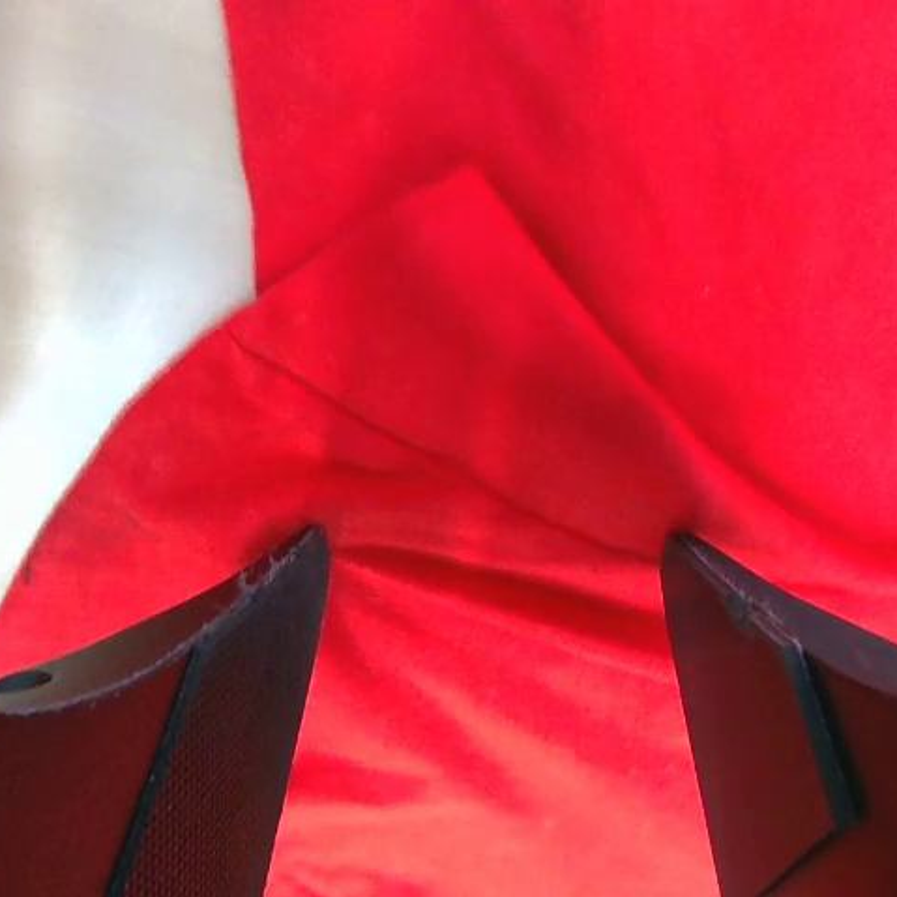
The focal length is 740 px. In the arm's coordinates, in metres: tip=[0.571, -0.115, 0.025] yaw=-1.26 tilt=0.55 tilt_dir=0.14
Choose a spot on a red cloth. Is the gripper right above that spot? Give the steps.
Red cloth: pixel (620, 272)
Where the gripper would land: (500, 543)
Offset right in the image ≈ 0.021 m
Offset up in the image ≈ 0.053 m
Image right, in the arm's axes = (cos(yaw), sin(yaw)) = (cos(-1.26), sin(-1.26)) = (0.306, -0.952)
Image up, in the arm's axes = (-sin(yaw), cos(yaw)) = (0.952, 0.306)
Move = offset right × image right + offset up × image up = 0.021 × (0.306, -0.952) + 0.053 × (0.952, 0.306) = (0.057, -0.004) m
Target = tip + move = (0.571, -0.115) + (0.057, -0.004) = (0.628, -0.119) m
Distance to move = √(0.057² + (-0.004)²) = 0.057 m
Lined up (within 0.02 m)? 0.057 ≥ 0.02, so no
